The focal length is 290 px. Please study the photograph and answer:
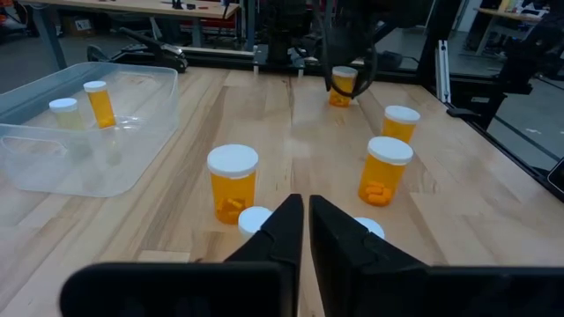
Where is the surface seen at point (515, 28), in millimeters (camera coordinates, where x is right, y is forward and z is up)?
(2982, 3628, 1711)

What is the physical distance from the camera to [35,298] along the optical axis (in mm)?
207

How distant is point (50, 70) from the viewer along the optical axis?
10.059 feet

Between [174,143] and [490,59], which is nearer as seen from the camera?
[174,143]

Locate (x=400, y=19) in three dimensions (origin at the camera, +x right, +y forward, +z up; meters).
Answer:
(0.171, 0.416, 0.208)

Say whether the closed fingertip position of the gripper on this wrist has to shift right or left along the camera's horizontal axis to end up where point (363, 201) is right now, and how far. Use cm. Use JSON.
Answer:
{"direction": "right", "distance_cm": 8.2}

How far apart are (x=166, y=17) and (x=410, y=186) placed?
2.302 metres

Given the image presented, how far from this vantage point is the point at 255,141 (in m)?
0.428

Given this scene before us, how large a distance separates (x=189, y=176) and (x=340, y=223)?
0.294 m

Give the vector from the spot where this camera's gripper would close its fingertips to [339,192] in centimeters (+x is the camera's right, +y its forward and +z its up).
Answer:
(5.7, 23.3, -1.8)

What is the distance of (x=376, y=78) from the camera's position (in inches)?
29.01

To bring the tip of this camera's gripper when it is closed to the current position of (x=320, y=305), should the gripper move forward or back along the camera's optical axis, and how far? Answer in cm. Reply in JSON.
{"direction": "forward", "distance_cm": 11.4}

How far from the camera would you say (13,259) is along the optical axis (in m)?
0.231

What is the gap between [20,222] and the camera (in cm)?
26.3

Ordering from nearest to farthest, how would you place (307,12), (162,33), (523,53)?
(307,12), (523,53), (162,33)

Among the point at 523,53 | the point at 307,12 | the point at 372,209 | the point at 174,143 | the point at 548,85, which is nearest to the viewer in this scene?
the point at 372,209

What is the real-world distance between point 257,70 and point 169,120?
36.6cm

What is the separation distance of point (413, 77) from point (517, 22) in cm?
419.7

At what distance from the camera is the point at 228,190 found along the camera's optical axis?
26.2cm

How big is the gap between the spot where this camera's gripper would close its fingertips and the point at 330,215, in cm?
2.4

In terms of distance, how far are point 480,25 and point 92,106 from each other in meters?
5.022

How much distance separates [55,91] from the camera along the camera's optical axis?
363 mm

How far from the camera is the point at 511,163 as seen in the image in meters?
0.438

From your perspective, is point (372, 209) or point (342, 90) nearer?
point (372, 209)

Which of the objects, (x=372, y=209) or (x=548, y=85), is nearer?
(x=372, y=209)

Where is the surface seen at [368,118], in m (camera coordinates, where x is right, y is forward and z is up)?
(0.160, 0.538, 0.082)

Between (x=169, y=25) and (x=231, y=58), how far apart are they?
115.51 inches
